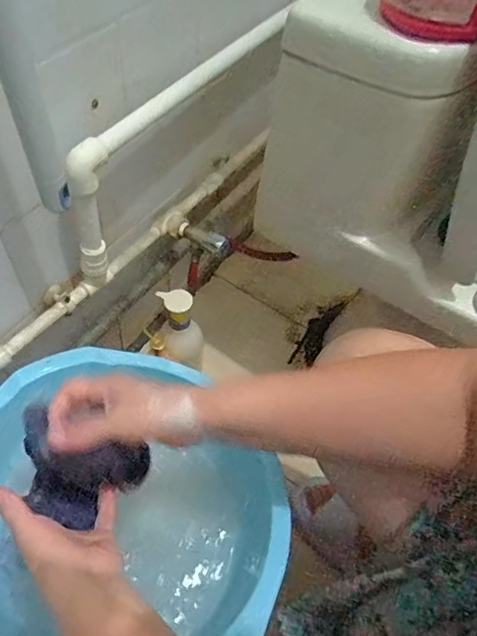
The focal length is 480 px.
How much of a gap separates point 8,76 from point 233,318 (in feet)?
2.29

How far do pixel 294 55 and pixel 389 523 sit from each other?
0.46 meters

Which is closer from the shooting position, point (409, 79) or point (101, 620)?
point (101, 620)

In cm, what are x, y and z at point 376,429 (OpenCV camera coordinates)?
(9.6, 8.1, 35.9)

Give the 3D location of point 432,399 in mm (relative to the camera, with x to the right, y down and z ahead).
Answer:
(132, 58, 355)

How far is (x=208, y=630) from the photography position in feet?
1.59

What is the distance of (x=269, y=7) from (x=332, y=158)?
50.9cm

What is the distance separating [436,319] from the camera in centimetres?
60.9

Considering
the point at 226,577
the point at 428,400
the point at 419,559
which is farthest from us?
the point at 226,577

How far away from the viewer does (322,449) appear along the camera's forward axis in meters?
0.37

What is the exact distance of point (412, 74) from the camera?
463 millimetres

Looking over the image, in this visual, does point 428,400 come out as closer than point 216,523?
Yes

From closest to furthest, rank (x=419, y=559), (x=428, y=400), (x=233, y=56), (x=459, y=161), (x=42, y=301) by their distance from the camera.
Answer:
(x=428, y=400) → (x=419, y=559) → (x=459, y=161) → (x=42, y=301) → (x=233, y=56)

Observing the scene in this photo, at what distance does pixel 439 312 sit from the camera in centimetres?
60.1

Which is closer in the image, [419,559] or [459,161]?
[419,559]

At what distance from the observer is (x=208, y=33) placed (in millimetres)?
975

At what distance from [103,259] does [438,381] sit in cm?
45.9

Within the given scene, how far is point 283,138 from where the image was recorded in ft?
1.96

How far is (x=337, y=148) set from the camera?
57.6 cm

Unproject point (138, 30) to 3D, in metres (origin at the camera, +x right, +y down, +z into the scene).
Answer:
(-0.209, -0.584, 0.965)

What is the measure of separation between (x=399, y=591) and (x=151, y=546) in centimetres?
25.7

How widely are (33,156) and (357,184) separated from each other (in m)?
0.38

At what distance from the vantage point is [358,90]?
49.0 centimetres
